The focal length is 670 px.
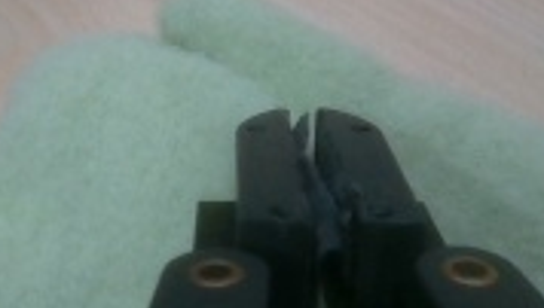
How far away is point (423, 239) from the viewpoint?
7.3cm

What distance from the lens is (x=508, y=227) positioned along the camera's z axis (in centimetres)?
10.4

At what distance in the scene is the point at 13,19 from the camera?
0.176 meters

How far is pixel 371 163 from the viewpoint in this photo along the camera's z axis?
3.31 inches

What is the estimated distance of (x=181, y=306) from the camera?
0.199 ft

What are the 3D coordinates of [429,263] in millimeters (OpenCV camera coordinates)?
(16, 11, 71)

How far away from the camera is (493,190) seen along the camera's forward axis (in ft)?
0.347

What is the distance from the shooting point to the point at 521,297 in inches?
2.59

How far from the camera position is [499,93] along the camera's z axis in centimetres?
14.1

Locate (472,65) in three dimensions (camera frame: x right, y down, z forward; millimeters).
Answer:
(43, -19, 145)

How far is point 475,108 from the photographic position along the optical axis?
0.118 meters
